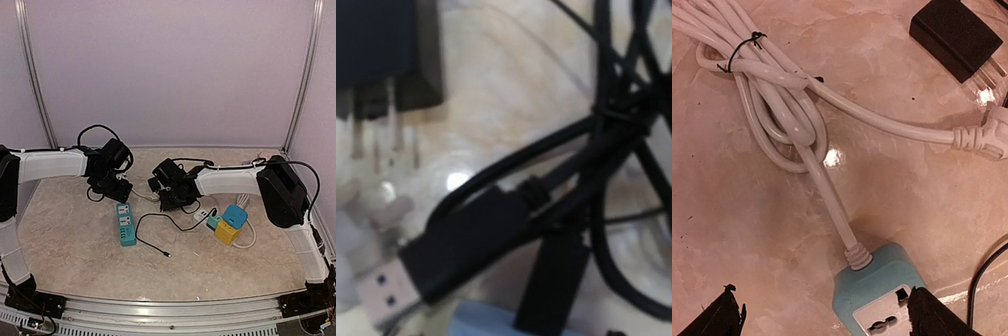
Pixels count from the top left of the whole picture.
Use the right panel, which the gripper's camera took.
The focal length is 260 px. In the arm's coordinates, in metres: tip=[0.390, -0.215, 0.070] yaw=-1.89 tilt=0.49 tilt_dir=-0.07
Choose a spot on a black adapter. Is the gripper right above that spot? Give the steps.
Black adapter: pixel (958, 36)
Spot straight below the gripper: (836, 259)
Error right in the image ≈ 0.076 m
Error up in the image ≈ 0.128 m
Image right, in the arm's axes = (cos(yaw), sin(yaw)) = (cos(-1.89), sin(-1.89)) = (-0.314, -0.949)
Image up, in the arm's axes = (-sin(yaw), cos(yaw)) = (0.949, -0.314)
Move = error right · image right + error up · image up = 0.076 · (-0.314, -0.949) + 0.128 · (0.949, -0.314) = (0.098, -0.112) m
New position = tip + move = (0.390, -0.215) + (0.098, -0.112) = (0.488, -0.327) m
Distance to move = √(0.098² + (-0.112)²) = 0.149 m
Lined up (within 0.02 m)? 0.149 ≥ 0.02, so no
